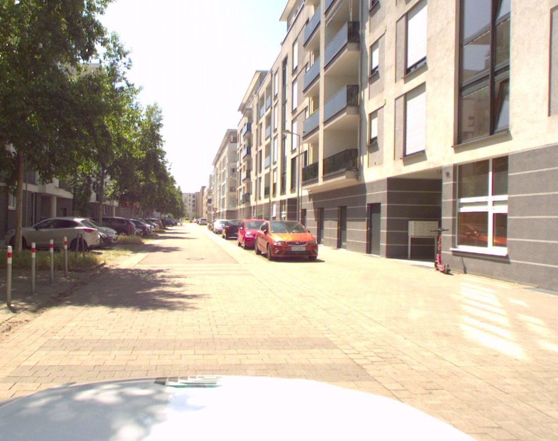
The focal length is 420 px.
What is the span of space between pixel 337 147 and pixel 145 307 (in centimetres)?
1770

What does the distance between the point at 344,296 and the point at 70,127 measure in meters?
8.65

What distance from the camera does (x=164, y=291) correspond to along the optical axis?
8.55 metres

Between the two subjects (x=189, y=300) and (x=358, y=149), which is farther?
(x=358, y=149)

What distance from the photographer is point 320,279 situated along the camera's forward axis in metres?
10.9

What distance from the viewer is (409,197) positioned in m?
17.5

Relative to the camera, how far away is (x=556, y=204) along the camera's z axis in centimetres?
1013

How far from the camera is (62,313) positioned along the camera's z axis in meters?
6.26

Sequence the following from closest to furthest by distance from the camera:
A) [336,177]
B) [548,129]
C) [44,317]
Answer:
[44,317] → [548,129] → [336,177]

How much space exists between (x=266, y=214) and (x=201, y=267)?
96.2 ft

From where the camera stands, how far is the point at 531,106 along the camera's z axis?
1080cm

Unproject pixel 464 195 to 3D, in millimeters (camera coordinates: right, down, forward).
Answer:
(5062, -717, 13592)

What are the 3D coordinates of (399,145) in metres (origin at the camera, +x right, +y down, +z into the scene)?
(4.05, -2.69, 16.48)

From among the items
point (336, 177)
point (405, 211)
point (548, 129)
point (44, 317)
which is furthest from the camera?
point (336, 177)

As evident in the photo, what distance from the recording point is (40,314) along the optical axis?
20.8ft

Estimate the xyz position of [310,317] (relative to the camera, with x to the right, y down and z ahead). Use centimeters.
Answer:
(40, 148, 678)

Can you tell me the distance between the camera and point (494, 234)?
39.4 ft

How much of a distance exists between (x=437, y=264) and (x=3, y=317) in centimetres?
1147

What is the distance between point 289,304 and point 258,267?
568 cm

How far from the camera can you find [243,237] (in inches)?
827

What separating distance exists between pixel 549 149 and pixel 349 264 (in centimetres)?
621

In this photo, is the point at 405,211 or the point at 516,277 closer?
the point at 516,277
